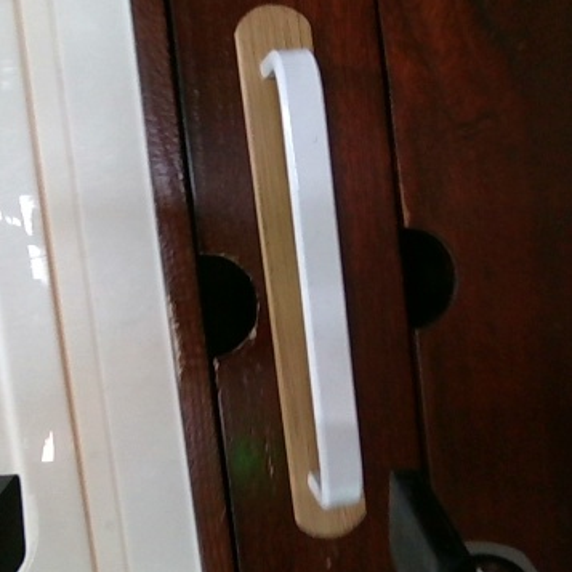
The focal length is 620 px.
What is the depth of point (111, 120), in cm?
22.9
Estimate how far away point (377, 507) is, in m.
0.251
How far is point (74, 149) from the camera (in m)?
0.228
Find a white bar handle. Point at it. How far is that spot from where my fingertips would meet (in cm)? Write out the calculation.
Where the fingertips would meet: pixel (202, 451), depth ~ 16.3 cm
White bar handle: pixel (337, 487), depth ~ 21.9 cm
Ahead = object depth - fingertip depth = 21.9 - 16.3 = 5.6 cm
Right of the fingertips ~ 4.4 cm
Down from the fingertips ~ 3.1 cm
Total distance = sqrt(ahead**2 + right**2 + down**2) = sqrt(5.6**2 + 4.4**2 + 3.1**2) = 7.8 cm
